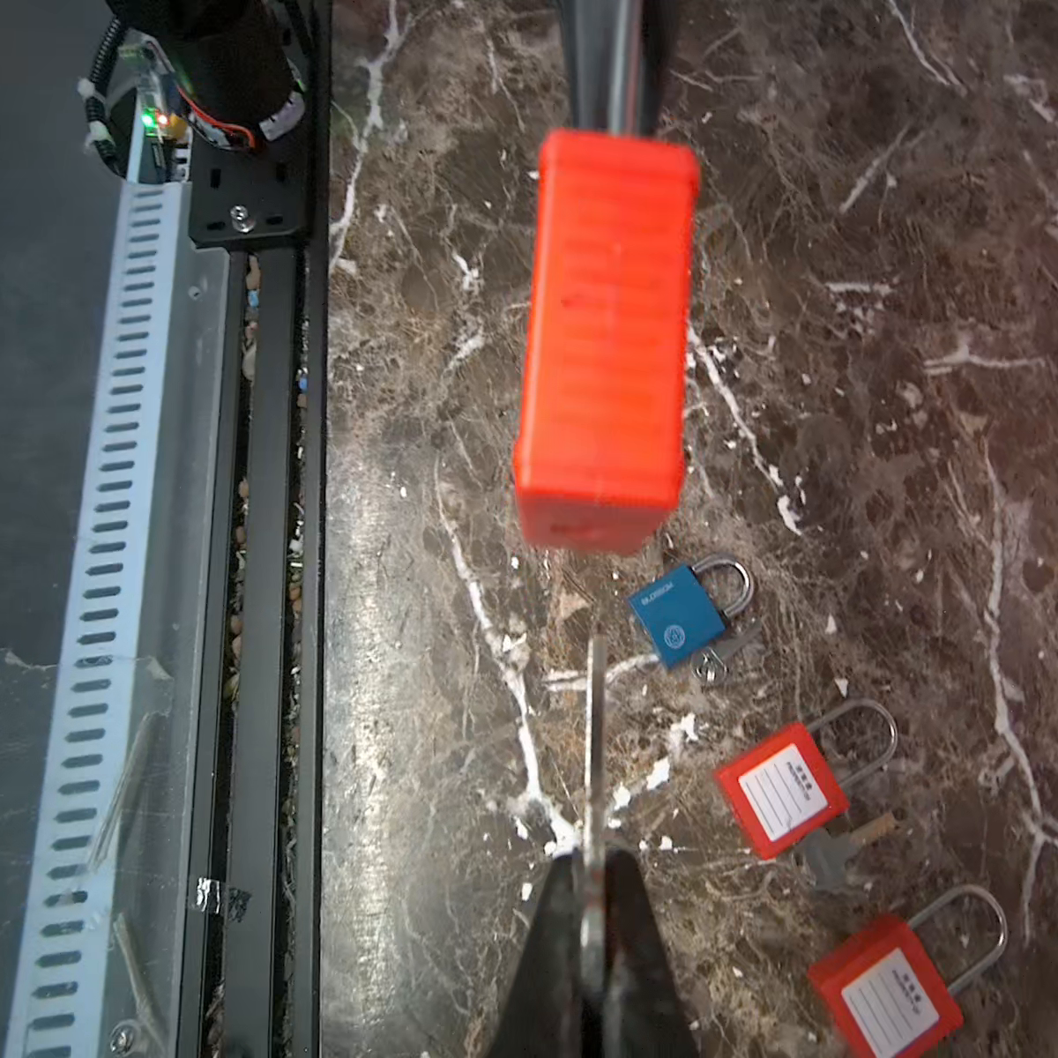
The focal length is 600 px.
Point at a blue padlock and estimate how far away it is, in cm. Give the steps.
Location: (677, 611)
Edge pixels: (677, 568), (717, 637)
Size in the image = sqrt((717 - 677)^2 + (637 - 568)^2) = 80 px
Actual size: about 3.7 cm
Distance from the camera = focal length * actual size / size in the image = 600 * 3.7 / 80 = 27.8 cm
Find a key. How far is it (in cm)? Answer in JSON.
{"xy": [824, 850], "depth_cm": 27.3}
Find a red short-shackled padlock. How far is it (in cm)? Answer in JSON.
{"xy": [783, 791], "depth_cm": 26.3}
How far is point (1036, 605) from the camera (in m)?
0.306
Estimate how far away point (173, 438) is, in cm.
32.8
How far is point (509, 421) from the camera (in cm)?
33.5
